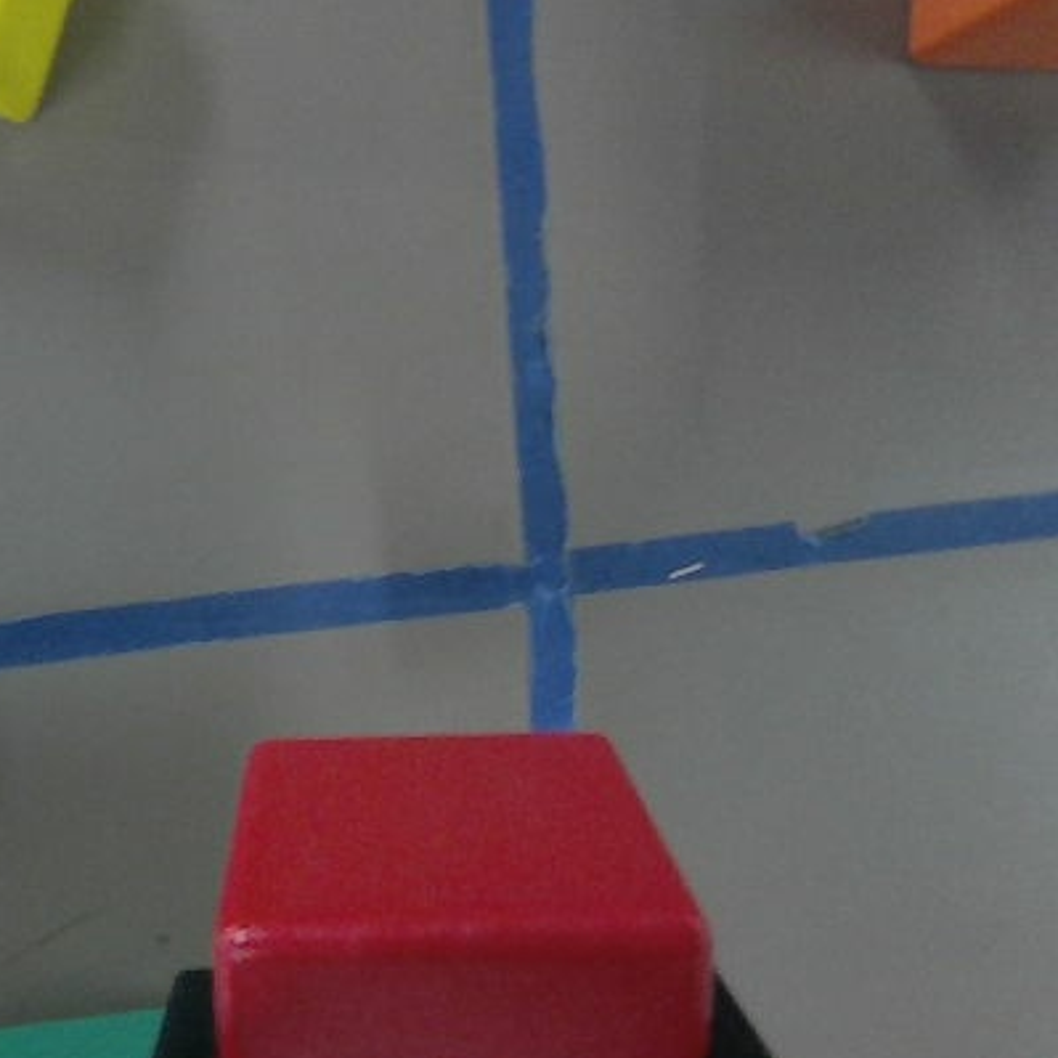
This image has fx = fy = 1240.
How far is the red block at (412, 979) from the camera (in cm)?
12.8
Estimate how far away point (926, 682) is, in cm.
27.7
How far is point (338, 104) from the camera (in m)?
0.244
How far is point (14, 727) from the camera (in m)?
0.263
